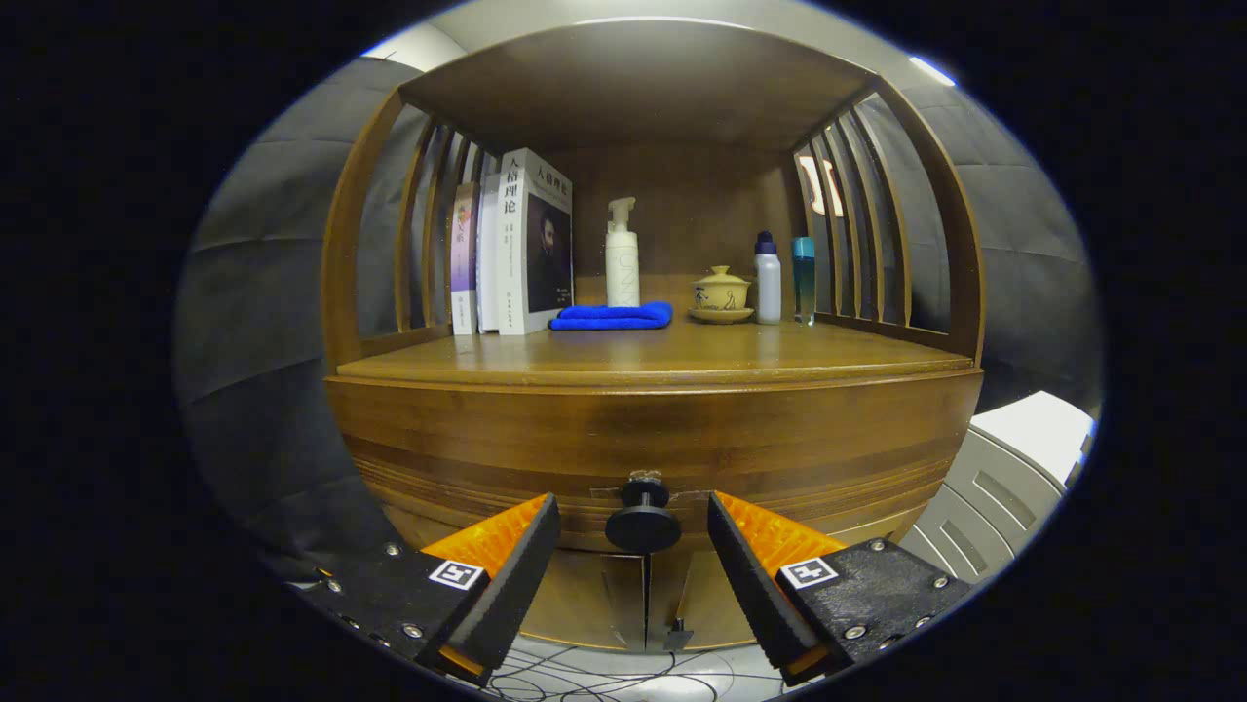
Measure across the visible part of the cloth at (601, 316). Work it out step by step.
Physical size ≈ 13.6 cm
Edge pixels: (552, 319), (671, 314)
Size in pixels = √((671 - 552)² + (319 - 314)²) = 119 px
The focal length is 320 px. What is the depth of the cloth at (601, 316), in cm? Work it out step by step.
Depth = focal length · physical size / size in pixels = 320 · 13.6 / 119 = 36.6 cm
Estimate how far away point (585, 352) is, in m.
0.226
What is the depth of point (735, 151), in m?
0.422
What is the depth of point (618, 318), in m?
0.351
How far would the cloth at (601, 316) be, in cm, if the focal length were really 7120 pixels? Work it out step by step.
Depth = focal length · physical size / size in pixels = 7120 · 13.6 / 119 = 813.7 cm
